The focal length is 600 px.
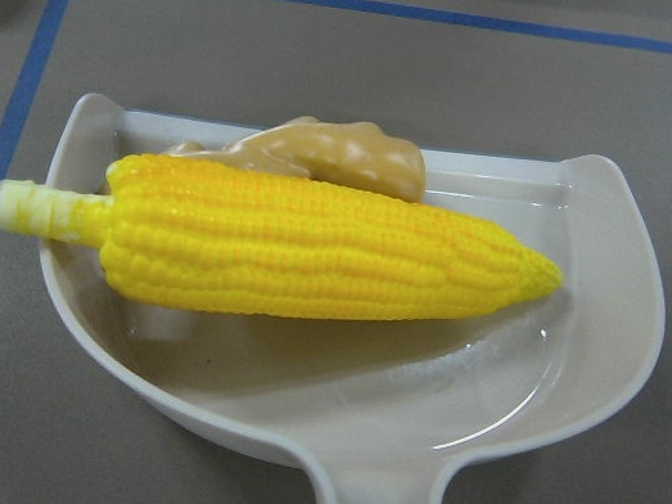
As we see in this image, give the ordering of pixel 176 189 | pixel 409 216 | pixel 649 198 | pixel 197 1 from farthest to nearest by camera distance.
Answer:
pixel 197 1 > pixel 649 198 > pixel 409 216 > pixel 176 189

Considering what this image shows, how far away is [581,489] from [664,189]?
0.540 ft

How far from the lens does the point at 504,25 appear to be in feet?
1.155

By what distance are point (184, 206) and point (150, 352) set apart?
74 millimetres

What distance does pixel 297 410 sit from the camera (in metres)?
0.225

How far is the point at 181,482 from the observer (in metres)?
0.211

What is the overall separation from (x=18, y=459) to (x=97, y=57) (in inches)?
7.61

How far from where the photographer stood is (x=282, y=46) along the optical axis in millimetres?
320

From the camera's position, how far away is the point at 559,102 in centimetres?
32.8

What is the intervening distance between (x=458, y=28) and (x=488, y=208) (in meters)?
0.124

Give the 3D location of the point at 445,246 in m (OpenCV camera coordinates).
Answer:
(0.039, -0.002, 0.214)

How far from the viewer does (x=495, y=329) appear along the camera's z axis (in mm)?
253

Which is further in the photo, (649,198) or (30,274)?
(649,198)

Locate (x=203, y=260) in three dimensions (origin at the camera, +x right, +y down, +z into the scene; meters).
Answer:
(-0.040, 0.003, 0.183)

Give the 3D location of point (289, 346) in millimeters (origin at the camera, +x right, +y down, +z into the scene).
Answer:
(-18, 38, 236)

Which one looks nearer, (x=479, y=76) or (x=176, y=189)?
(x=176, y=189)

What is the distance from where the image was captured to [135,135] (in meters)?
0.273

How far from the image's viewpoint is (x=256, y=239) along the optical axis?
0.188 meters

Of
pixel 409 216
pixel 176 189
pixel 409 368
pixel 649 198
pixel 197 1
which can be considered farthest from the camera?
pixel 197 1

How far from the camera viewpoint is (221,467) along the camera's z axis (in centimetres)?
21.5

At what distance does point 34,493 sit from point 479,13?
0.329 metres

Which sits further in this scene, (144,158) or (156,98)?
(156,98)

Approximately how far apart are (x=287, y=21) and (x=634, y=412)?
258 mm
